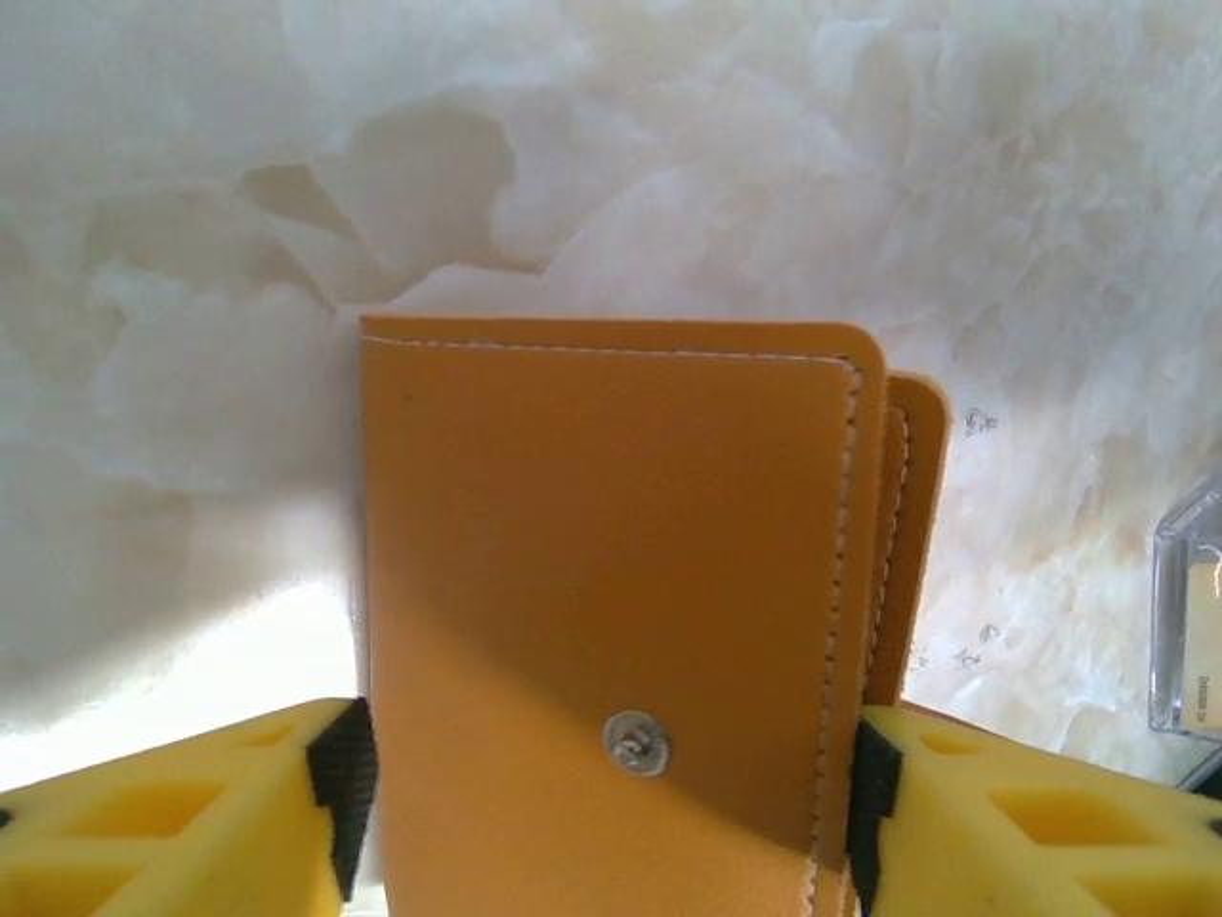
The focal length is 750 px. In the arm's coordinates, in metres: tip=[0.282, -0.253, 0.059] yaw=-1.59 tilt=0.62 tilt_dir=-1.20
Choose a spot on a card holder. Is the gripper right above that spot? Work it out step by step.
Card holder: at (611, 612)
Where the gripper would land: (595, 730)
Offset right in the image ≈ 0.003 m
Offset up in the image ≈ 0.015 m
Image right, in the arm's axes = (cos(yaw), sin(yaw)) = (cos(-1.59), sin(-1.59)) = (-0.019, -1.000)
Image up, in the arm's axes = (-sin(yaw), cos(yaw)) = (1.000, -0.019)
Move = offset right · image right + offset up · image up = 0.003 · (-0.019, -1.000) + 0.015 · (1.000, -0.019) = (0.015, -0.003) m
New position = tip + move = (0.282, -0.253) + (0.015, -0.003) = (0.297, -0.256) m
Distance to move = √(0.015² + (-0.003)²) = 0.015 m
Lined up (within 0.02 m)? 0.015 < 0.02, so yes
